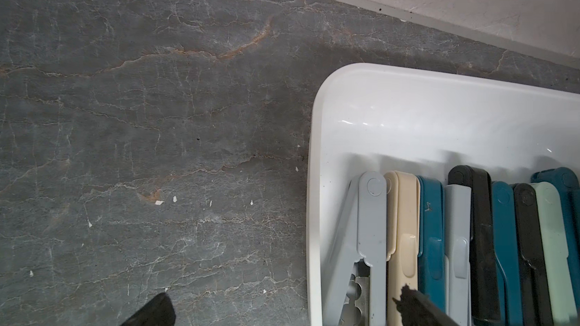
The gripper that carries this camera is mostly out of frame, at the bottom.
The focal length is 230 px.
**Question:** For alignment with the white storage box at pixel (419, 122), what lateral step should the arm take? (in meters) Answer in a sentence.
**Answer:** To be in line with the white storage box at pixel (419, 122), the fingertips should slide 0.151 m to the right.

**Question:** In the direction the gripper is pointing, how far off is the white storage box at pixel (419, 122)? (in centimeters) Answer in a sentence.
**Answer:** Looking down the gripper's axis, the fingertips are behind the white storage box at pixel (419, 122) by 20.4 cm.

